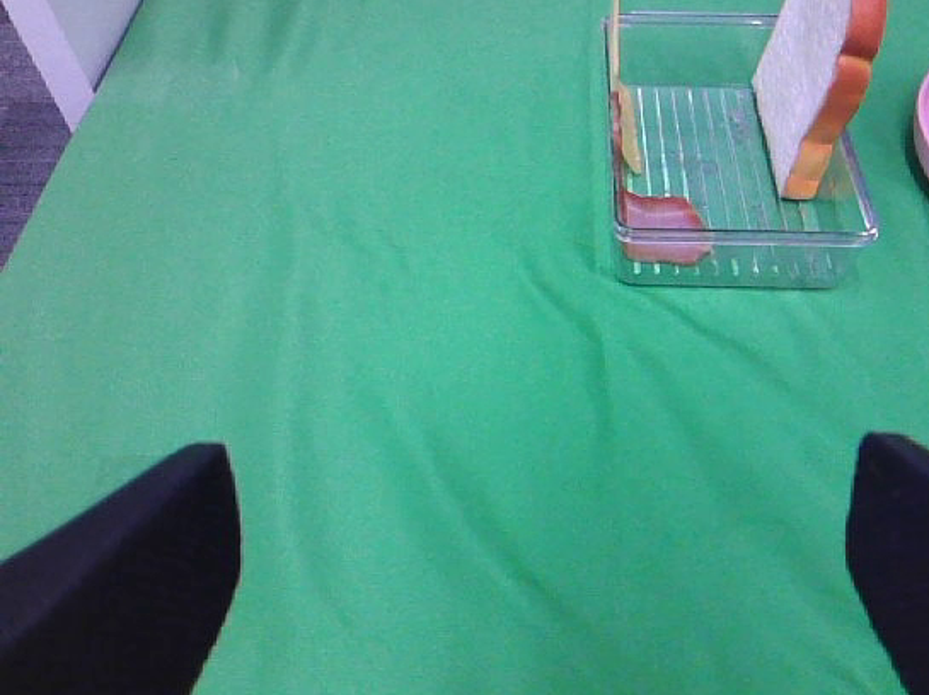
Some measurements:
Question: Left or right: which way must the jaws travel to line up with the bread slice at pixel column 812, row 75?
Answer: right

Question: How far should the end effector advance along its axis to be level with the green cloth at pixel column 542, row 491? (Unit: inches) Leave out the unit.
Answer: 8.7

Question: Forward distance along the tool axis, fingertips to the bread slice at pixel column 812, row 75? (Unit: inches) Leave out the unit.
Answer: 14.5

